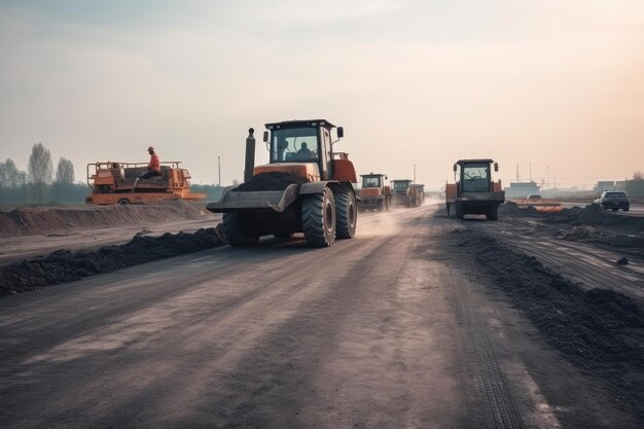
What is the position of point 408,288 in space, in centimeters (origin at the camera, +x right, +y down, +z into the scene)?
(122, 104, 686)

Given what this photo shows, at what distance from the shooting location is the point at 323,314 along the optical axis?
17.9 feet

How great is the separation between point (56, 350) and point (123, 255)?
20.3 ft

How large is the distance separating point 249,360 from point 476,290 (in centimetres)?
390

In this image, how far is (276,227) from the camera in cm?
1211

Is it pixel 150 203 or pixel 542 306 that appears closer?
pixel 542 306

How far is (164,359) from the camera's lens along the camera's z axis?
4004 millimetres

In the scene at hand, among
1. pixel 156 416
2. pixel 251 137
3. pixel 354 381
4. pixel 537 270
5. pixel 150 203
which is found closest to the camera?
pixel 156 416

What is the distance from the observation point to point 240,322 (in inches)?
202

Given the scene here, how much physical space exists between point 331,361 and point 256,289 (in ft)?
9.91

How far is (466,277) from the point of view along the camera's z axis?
7.78 meters

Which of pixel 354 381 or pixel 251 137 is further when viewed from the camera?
pixel 251 137

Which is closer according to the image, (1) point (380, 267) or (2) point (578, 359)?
(2) point (578, 359)

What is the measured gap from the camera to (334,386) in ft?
11.4

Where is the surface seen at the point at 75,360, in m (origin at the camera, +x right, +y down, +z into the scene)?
(-2.03, 1.20, 4.02)

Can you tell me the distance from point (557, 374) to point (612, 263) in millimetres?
6992

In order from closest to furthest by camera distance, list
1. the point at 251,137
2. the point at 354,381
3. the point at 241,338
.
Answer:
the point at 354,381 → the point at 241,338 → the point at 251,137

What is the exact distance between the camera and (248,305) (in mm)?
5902

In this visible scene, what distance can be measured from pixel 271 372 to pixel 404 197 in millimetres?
43199

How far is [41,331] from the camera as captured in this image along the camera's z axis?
4910mm

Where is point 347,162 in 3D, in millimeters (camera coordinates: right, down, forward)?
(733, -1525, 14188)

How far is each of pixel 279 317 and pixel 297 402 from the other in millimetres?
2152

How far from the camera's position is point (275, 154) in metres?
13.4
